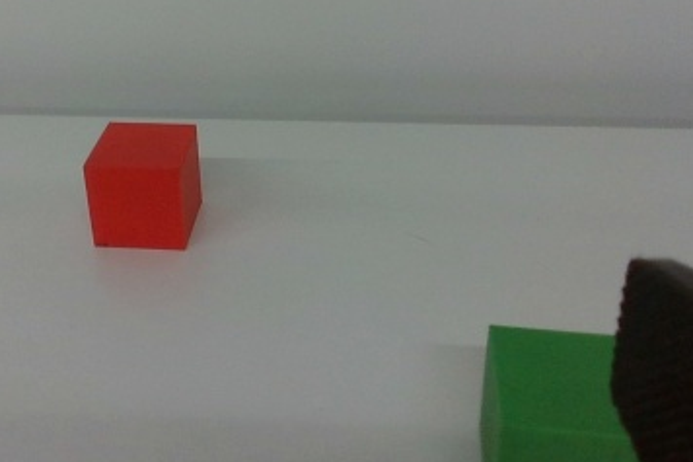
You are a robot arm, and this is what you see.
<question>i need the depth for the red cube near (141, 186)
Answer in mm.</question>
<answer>441</answer>
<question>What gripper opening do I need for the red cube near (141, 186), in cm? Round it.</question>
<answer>6</answer>
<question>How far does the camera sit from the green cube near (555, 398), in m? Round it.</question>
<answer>0.28</answer>
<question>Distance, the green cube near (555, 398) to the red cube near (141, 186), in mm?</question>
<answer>225</answer>
